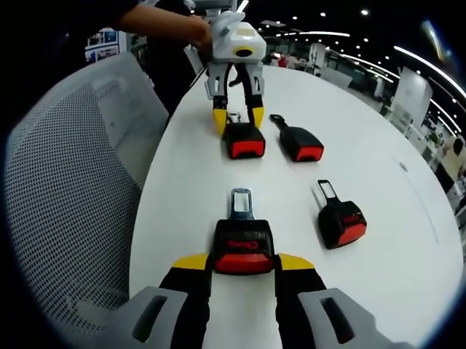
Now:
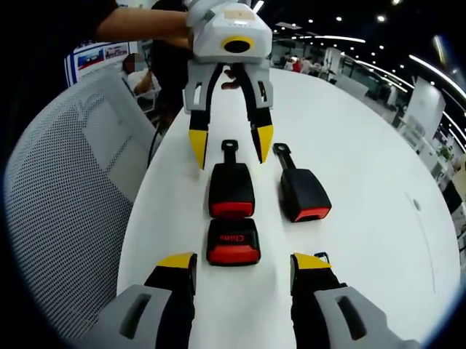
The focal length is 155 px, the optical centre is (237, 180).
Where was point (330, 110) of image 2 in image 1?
[315, 95]
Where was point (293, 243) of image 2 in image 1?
[297, 175]
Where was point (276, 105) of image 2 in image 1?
[266, 94]
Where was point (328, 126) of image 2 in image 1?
[314, 106]
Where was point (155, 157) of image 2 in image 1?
[169, 127]
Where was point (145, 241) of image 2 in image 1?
[169, 184]
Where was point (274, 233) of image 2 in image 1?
[282, 170]
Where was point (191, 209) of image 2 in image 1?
[210, 157]
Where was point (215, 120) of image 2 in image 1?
hidden
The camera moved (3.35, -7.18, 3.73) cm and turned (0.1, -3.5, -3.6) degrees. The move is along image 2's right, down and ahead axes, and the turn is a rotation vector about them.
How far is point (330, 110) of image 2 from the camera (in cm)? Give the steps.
Match in image 1: (315, 95)
Lens distortion: too large to triangulate
Depth by eye ≈ 47.7 cm
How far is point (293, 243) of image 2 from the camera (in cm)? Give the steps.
Match in image 1: (297, 175)
Lens distortion: too large to triangulate
Depth by eye ≈ 16.0 cm
